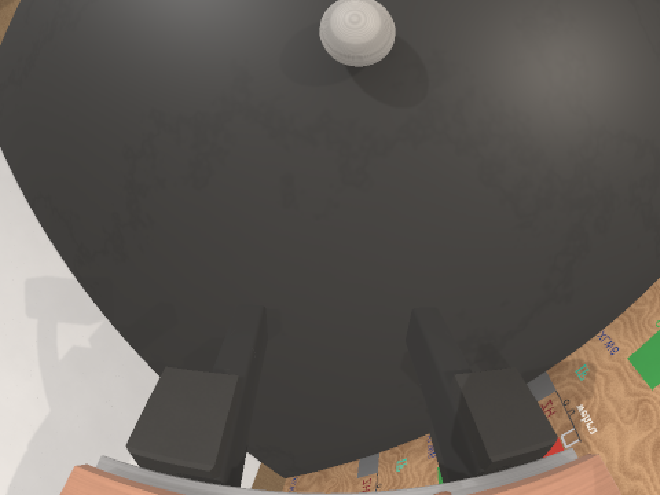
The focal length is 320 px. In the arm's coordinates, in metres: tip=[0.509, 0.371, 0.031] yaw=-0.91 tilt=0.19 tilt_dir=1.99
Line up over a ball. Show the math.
Ball: at (358, 32)
Where the gripper would land: (356, 243)
Error right in the picture: about -0.002 m
Error up in the picture: about 0.127 m
Picture right, in the arm's axes = (cos(yaw), sin(yaw)) = (cos(-0.91), sin(-0.91)) = (0.614, -0.790)
Picture up, in the arm's axes = (-sin(yaw), cos(yaw)) = (0.790, 0.614)
Move = error right * picture right + error up * picture up = -0.002 * (0.614, -0.790) + 0.127 * (0.790, 0.614) = (0.099, 0.080) m
New position = tip + move = (0.509, 0.371) + (0.099, 0.080) = (0.608, 0.451) m
Distance to move = sqrt(0.099^2 + 0.080^2) = 0.127 m
Lined up to begin with (within 0.02 m)? 0.127 >= 0.02, so no
